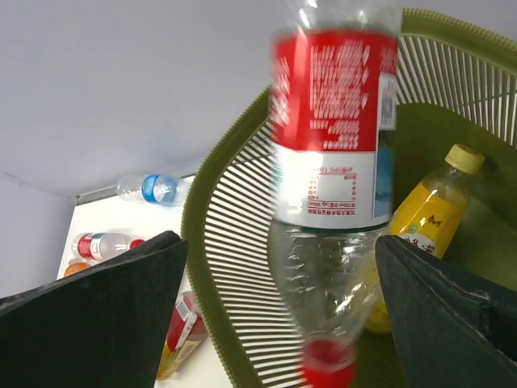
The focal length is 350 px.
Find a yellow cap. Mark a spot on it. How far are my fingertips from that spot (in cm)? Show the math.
Where the fingertips would meet: pixel (279, 235), depth ≈ 14.9 cm
Yellow cap: pixel (465, 159), depth ≈ 30.6 cm
Ahead = object depth − fingertip depth = 30.6 − 14.9 = 15.7 cm
Right of the fingertips ≈ 16.1 cm
Down from the fingertips ≈ -4.7 cm
Total distance = √(ahead² + right² + down²) = √(15.7² + 16.1² + (-4.7)²) = 23.0 cm
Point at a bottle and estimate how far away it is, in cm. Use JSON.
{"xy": [430, 212], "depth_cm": 32.4}
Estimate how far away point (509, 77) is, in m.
0.201
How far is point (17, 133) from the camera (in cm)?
68.6
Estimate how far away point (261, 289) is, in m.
0.282
